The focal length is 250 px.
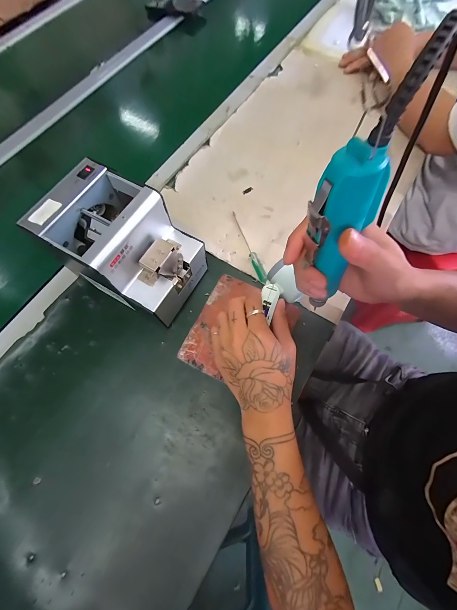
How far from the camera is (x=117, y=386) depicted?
36.4 cm

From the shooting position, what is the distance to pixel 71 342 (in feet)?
1.279

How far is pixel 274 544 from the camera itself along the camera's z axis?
0.240 metres

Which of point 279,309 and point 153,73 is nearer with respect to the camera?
point 279,309

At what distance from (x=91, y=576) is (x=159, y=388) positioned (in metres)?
0.220

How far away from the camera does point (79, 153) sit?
5.083 feet

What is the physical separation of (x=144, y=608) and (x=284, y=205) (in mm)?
602

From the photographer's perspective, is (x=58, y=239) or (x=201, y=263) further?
(x=201, y=263)

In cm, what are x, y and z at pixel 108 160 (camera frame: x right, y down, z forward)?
(-85.4, -102.4, 174.0)

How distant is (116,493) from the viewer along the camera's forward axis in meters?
0.323

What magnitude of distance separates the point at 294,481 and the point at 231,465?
0.351 feet

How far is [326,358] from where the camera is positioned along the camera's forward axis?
49.9cm

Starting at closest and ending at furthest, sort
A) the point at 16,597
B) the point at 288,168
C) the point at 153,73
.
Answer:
the point at 16,597, the point at 288,168, the point at 153,73

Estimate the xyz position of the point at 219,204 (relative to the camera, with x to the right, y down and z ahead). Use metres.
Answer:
(-0.017, -0.196, 0.477)

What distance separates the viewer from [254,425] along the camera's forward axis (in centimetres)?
27.2

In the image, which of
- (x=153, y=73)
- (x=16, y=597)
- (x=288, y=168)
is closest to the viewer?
(x=16, y=597)

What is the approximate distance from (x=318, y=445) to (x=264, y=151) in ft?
1.971

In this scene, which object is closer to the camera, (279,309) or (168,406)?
(279,309)

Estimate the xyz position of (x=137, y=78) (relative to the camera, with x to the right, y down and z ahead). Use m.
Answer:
(-0.535, -1.322, 1.434)

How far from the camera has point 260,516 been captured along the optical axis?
0.827ft

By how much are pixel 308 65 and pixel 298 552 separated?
0.917 meters

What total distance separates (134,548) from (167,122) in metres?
2.129

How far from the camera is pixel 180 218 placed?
452 millimetres
